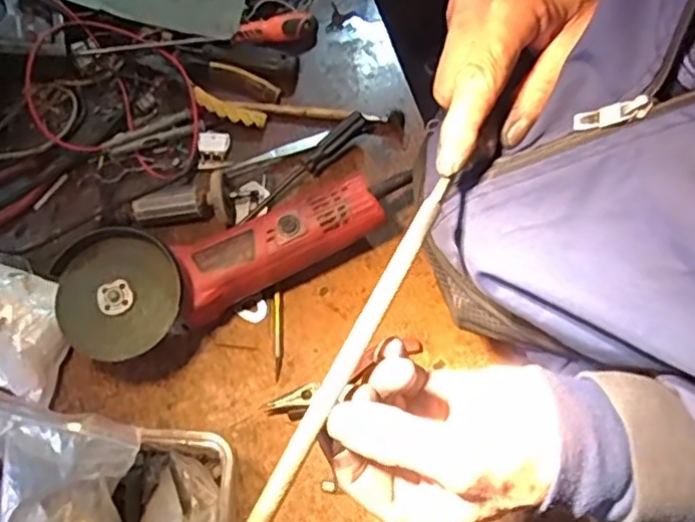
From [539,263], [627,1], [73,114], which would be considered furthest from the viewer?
[73,114]

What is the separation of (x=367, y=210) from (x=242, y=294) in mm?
131

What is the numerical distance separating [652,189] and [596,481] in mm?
133

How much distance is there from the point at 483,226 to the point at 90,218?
41.5 centimetres

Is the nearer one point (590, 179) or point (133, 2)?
point (590, 179)

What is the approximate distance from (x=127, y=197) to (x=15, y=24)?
19.2cm

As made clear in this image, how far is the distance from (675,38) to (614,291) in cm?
11.0

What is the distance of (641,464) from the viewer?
0.306 m

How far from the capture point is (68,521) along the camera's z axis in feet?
1.562

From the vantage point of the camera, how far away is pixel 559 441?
304 mm

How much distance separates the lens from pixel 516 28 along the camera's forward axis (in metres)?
0.309

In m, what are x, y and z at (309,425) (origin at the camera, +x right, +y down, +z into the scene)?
(-0.017, 0.074, 0.298)

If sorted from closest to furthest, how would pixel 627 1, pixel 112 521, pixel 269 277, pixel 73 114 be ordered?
pixel 627 1 < pixel 112 521 < pixel 269 277 < pixel 73 114

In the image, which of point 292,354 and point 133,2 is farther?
point 133,2

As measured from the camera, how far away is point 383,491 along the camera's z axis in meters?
0.322

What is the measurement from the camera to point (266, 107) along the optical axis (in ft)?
2.185

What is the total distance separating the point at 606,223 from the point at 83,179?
0.511 m

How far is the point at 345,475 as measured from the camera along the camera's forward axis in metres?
0.318

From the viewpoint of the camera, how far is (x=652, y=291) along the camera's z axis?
11.47 inches

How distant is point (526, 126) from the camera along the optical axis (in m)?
0.332

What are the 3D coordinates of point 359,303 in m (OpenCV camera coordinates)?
(0.011, 0.040, 0.623)

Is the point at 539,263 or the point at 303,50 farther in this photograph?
the point at 303,50

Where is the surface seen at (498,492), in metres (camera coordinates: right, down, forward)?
(0.068, 0.104, 0.297)
